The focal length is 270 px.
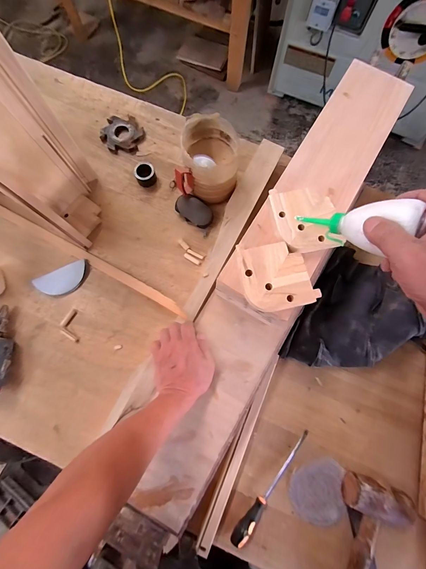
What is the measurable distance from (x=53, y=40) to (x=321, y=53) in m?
1.62

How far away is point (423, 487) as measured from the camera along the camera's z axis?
49.6 cm

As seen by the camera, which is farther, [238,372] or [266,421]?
[266,421]

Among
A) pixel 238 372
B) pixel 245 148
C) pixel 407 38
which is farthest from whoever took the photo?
pixel 407 38

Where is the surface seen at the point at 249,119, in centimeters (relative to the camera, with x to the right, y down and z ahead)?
(22.0, -98.6, 159.9)

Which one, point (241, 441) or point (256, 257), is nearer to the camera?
point (256, 257)

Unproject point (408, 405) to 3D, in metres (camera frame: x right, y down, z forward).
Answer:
(0.403, 0.250, 0.551)

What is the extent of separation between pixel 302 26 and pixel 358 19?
22.0 centimetres

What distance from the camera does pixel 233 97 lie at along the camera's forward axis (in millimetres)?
1565

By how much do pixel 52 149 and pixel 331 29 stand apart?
1.29m

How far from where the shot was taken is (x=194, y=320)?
52.0 cm

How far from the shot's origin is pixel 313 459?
0.53 metres

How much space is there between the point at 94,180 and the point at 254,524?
779 mm

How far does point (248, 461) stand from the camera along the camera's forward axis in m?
0.52

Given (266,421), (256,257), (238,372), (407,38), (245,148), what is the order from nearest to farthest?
1. (256,257)
2. (238,372)
3. (266,421)
4. (245,148)
5. (407,38)

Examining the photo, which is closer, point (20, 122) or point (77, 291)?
point (20, 122)

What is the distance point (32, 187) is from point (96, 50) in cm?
180.3

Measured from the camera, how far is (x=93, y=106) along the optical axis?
0.69m

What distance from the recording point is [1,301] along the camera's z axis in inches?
22.66

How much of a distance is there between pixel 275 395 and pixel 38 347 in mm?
502

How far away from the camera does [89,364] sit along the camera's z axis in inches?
21.84

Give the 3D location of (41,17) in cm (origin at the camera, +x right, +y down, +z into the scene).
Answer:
(-113.2, -176.0, 176.7)

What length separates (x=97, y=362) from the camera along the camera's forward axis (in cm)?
55.5
